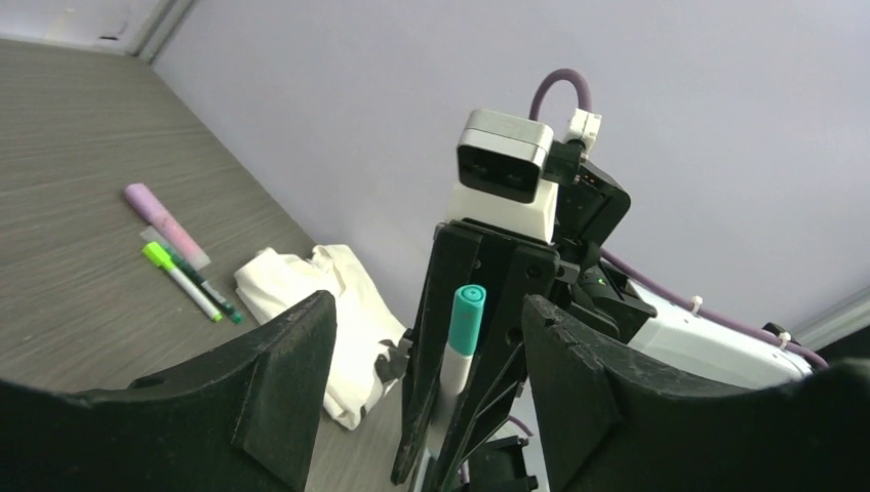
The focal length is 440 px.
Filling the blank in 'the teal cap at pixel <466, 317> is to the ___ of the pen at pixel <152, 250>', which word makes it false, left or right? left
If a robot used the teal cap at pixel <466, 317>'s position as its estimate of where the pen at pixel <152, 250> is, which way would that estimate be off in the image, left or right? right
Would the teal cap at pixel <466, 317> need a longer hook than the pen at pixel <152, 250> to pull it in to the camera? no
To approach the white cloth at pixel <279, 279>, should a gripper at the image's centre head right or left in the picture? left
